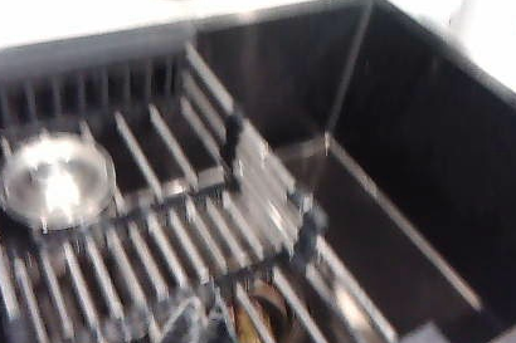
(1) Tell the distance of the fingers tips to the slatted rack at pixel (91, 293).
Solution: 327 mm
